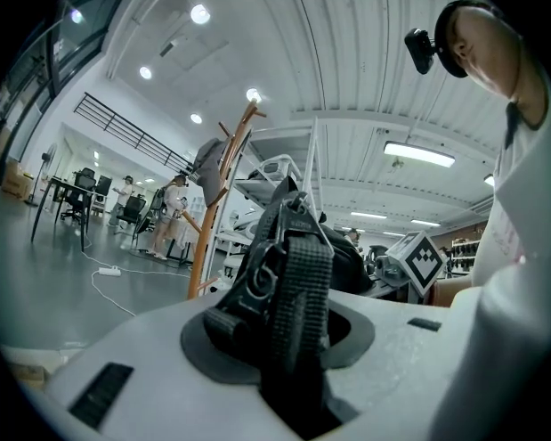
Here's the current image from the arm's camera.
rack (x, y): (206, 232)
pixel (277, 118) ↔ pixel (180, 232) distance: 2.15 metres
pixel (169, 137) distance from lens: 4.07 metres
